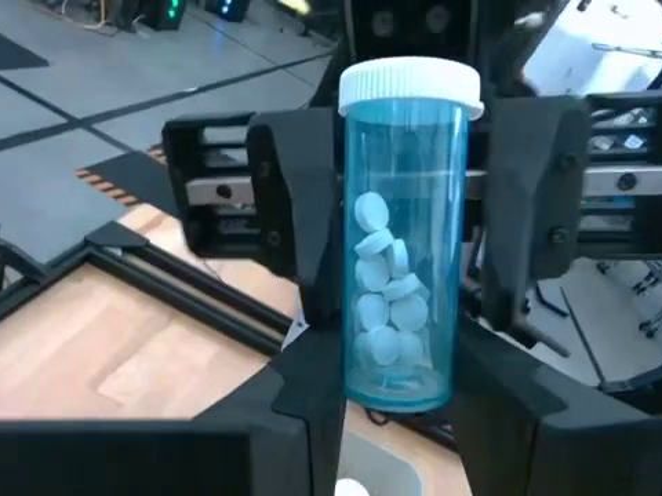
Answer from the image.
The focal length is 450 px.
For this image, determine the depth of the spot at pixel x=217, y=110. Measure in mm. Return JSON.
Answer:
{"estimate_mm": 3268}
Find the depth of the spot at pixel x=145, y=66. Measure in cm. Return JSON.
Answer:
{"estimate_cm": 352.9}
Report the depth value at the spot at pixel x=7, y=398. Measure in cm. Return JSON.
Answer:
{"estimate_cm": 42.2}
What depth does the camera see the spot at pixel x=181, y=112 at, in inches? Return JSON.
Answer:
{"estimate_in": 125.4}
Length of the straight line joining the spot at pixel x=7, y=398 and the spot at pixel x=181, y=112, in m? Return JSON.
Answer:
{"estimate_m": 3.065}
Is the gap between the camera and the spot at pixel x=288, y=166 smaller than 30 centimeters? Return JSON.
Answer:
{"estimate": true}
